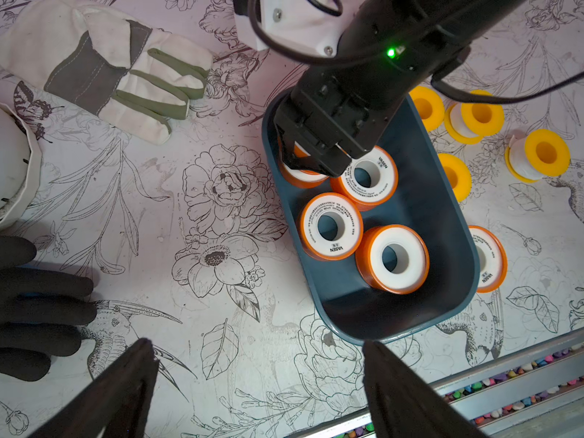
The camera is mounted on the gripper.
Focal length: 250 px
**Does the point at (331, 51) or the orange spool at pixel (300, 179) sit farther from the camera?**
orange spool at pixel (300, 179)

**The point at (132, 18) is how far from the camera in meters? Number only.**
0.301

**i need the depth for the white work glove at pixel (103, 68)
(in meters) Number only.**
0.282

